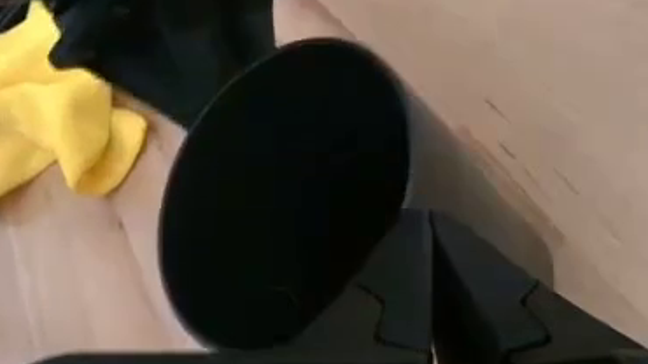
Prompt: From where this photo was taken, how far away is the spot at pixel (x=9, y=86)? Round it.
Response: 43 cm

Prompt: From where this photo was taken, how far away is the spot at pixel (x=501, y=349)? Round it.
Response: 6 cm

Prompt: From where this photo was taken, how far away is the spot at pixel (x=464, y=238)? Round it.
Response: 9 cm

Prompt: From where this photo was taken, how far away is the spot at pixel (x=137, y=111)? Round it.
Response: 41 cm

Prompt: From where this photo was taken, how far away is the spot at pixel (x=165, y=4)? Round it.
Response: 17 cm

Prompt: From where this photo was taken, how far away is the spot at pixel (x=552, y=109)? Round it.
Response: 24 cm

